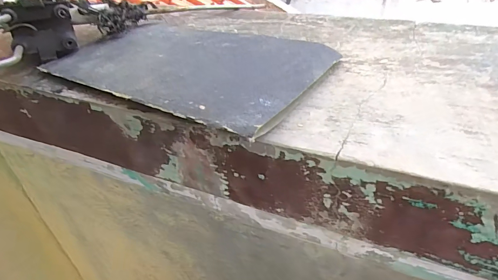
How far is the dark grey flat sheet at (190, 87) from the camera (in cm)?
30.3
